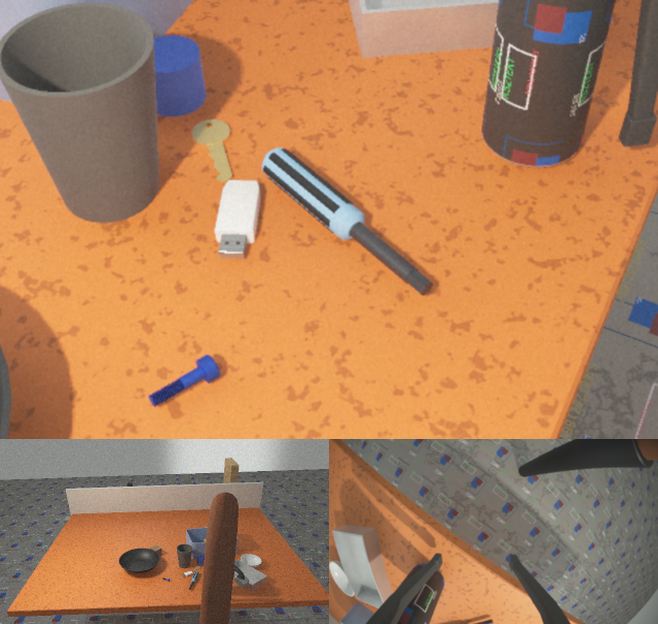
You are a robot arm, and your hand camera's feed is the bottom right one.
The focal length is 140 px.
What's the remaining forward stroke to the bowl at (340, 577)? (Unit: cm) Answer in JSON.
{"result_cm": 1.2}

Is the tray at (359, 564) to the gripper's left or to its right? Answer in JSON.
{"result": "left"}

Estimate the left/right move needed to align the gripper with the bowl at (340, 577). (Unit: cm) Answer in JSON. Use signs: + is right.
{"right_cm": -32.9}

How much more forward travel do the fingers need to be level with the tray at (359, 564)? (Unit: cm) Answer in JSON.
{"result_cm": 1.8}

